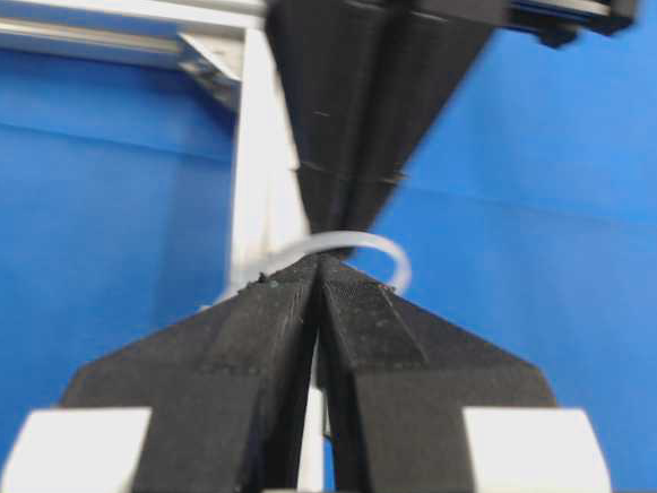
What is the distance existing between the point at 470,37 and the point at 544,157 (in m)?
0.195

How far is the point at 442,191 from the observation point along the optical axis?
13.06 inches

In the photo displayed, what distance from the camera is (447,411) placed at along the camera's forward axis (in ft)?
0.225

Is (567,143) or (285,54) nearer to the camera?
(285,54)

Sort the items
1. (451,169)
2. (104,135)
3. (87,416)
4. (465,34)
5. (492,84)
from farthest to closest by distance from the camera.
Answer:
1. (492,84)
2. (451,169)
3. (104,135)
4. (465,34)
5. (87,416)

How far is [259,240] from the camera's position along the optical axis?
0.264m

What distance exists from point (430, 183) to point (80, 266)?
6.27 inches

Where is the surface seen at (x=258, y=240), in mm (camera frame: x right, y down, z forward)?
(-26, -2, 264)

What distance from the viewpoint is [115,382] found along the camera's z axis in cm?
7.2

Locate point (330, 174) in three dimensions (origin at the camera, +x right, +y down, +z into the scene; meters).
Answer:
(0.001, -0.019, 0.196)

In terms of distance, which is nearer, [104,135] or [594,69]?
[104,135]

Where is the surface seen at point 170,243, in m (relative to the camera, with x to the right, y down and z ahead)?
(-0.062, -0.001, 0.279)

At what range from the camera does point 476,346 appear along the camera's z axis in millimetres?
84

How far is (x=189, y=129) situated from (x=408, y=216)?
0.105 metres

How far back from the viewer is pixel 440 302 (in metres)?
0.291

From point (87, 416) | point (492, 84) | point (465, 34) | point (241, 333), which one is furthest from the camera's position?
point (492, 84)

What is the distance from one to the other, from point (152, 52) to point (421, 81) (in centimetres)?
18.4

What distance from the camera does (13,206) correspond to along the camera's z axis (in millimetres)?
273

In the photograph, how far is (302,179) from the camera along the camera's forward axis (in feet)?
0.650

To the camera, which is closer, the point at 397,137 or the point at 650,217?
the point at 397,137

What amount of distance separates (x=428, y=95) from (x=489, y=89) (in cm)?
21.4

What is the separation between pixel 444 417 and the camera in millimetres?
68

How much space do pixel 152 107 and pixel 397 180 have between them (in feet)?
0.537
